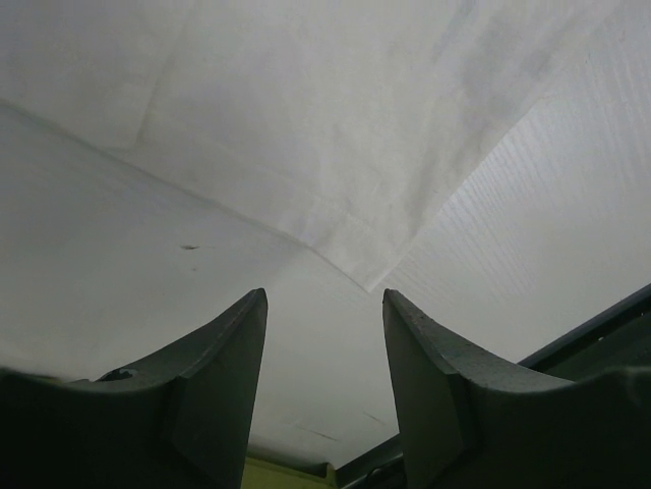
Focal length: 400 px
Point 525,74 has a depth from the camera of 16.8cm.
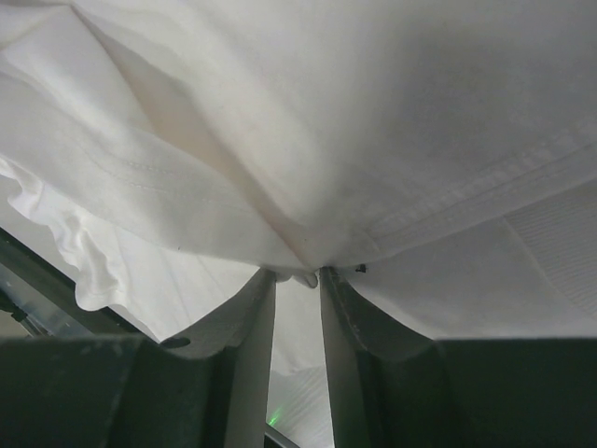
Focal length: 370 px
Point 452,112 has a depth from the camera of 8.2cm.
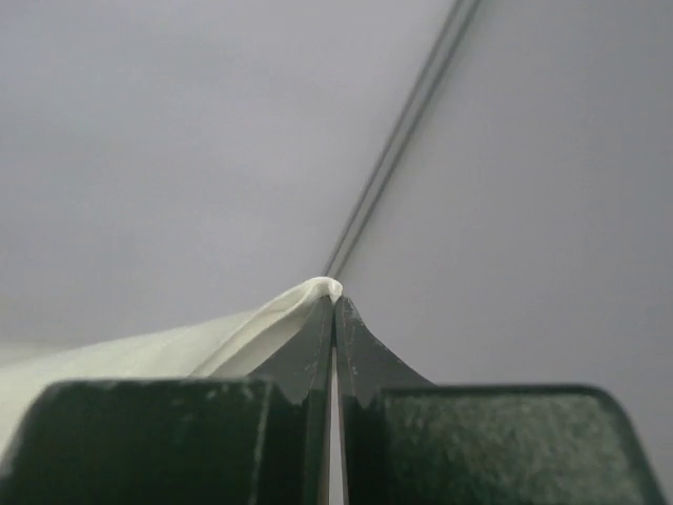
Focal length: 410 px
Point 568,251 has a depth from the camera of 36.5cm.
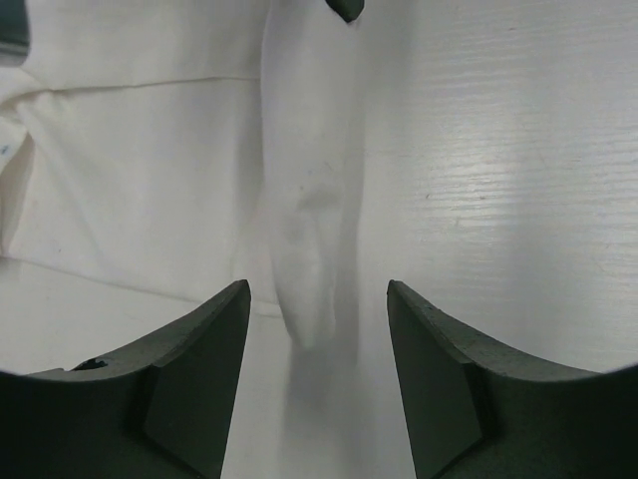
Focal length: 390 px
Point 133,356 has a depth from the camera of 8.4cm.
